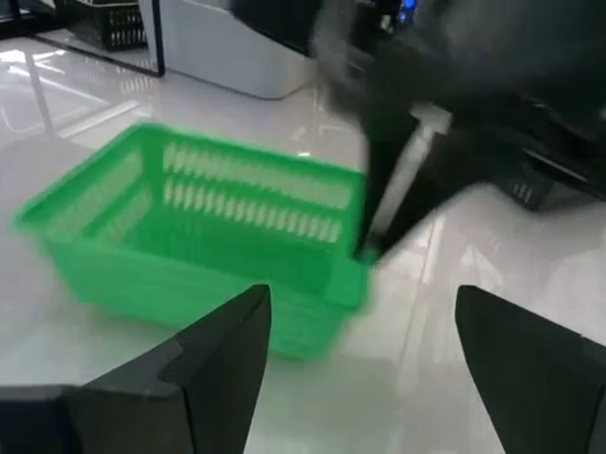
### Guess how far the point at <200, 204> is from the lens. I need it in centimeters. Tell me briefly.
The point at <200, 204> has a depth from the camera of 26.8 centimetres.

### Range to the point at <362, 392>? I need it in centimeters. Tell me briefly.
The point at <362, 392> sits 19.8 centimetres from the camera.

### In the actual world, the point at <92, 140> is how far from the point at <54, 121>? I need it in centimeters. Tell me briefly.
The point at <92, 140> and the point at <54, 121> are 4.8 centimetres apart.

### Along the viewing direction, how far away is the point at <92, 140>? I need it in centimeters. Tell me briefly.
From the viewpoint of this photo, the point at <92, 140> is 34.7 centimetres away.

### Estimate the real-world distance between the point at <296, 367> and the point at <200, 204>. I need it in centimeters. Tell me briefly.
Measured point to point, the point at <296, 367> and the point at <200, 204> are 12.3 centimetres apart.

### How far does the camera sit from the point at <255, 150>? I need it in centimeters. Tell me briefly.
In camera coordinates, the point at <255, 150> has a depth of 24.5 centimetres.

